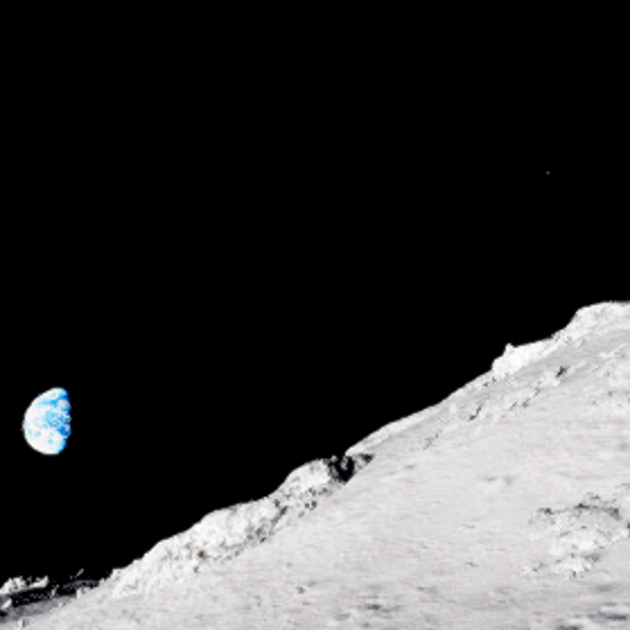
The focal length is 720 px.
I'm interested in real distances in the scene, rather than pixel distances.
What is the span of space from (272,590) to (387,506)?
6.46 m

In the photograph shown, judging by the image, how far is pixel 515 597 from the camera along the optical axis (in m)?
18.9

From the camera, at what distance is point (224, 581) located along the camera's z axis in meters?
33.9

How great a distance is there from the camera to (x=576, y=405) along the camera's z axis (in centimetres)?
3189

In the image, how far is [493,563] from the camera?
21.8 m

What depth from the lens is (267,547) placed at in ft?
119

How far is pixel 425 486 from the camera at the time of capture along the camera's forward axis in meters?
32.3

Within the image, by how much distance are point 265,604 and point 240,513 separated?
10.5 meters

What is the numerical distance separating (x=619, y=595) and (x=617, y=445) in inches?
414

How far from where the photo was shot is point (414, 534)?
2739cm

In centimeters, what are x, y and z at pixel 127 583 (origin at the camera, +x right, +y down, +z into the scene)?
(-1037, 1554, 4218)

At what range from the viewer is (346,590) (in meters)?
25.1

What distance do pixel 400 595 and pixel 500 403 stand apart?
17.1 metres

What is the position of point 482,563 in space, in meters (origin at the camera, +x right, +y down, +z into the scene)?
(5.43, 8.05, 22.21)

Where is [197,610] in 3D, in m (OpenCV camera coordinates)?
(-4.78, 12.69, 30.88)

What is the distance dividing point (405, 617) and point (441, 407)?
30.1 meters

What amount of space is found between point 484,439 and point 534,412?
2.79 m

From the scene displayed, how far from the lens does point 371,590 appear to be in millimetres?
24041

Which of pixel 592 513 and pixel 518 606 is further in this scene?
pixel 592 513
